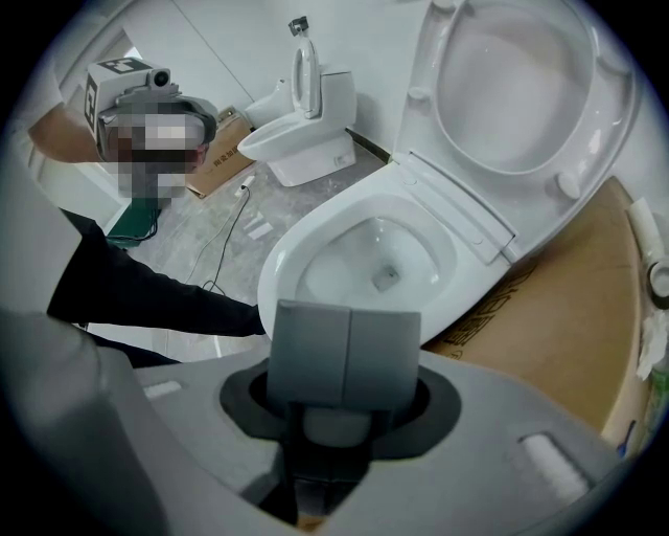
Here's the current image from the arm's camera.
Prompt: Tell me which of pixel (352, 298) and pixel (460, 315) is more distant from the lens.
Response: pixel (352, 298)

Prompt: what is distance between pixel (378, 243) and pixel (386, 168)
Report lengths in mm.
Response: 219

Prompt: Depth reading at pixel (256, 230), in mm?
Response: 955

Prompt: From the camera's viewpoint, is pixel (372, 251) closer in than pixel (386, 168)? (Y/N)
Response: N.

